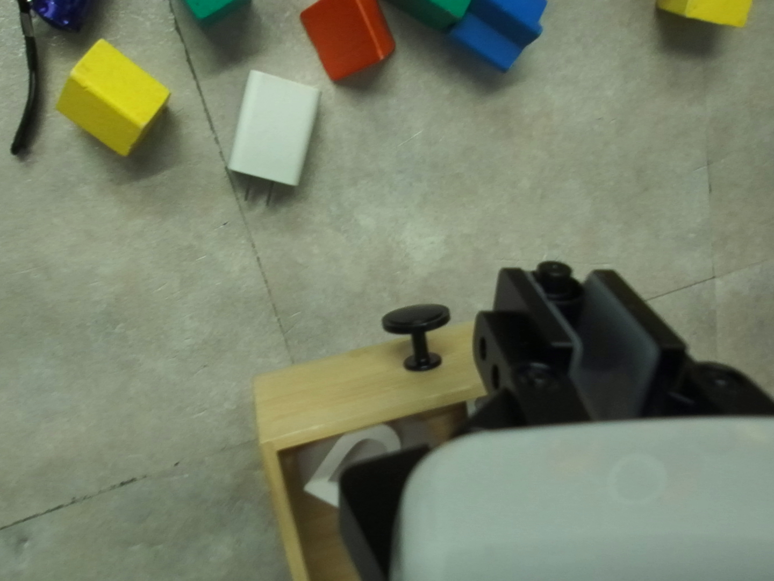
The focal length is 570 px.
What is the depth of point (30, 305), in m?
0.335
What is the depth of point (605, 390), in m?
0.142
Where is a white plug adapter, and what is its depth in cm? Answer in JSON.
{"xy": [275, 129], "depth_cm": 30.5}
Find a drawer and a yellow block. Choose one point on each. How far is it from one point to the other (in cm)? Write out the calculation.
Drawer: at (358, 387), depth: about 25.4 cm
Yellow block: at (114, 98), depth: about 27.5 cm
Offset across the image: about 17.7 cm
Depth offset = 27.5 - 25.4 = 2.1 cm
Distance = sqrt(offset across the image^2 + depth offset^2) = sqrt(17.7^2 + 2.1^2) = 17.8 cm
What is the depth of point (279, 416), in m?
0.242
